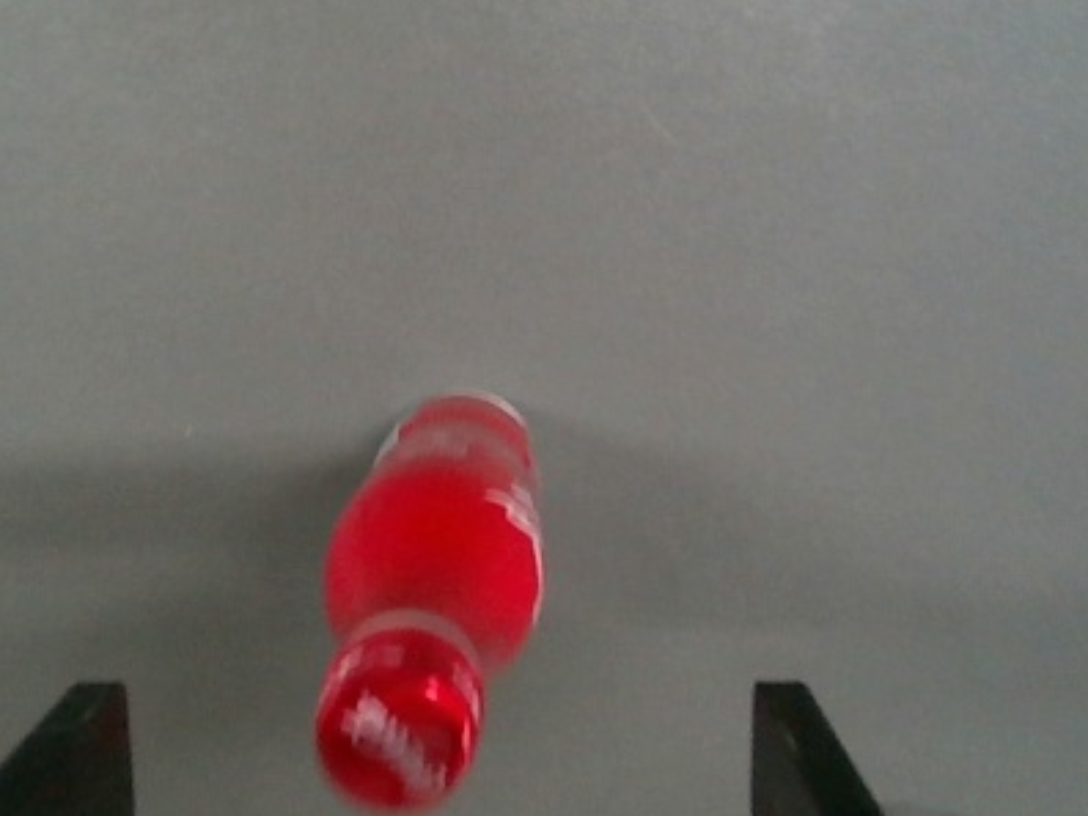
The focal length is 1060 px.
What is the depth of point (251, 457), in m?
0.344
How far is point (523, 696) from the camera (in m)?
0.352
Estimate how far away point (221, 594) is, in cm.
34.9
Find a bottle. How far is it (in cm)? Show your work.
Pixel: (432, 567)
Endpoints: (326, 596), (537, 609)
Span in the image = √((537 − 326)² + (609 − 596)²) = 211 px
Physical span ≈ 4.4 cm
Distance = focal length × physical span ÷ span in the image = 1060 × 4.4 ÷ 211 = 22.1 cm
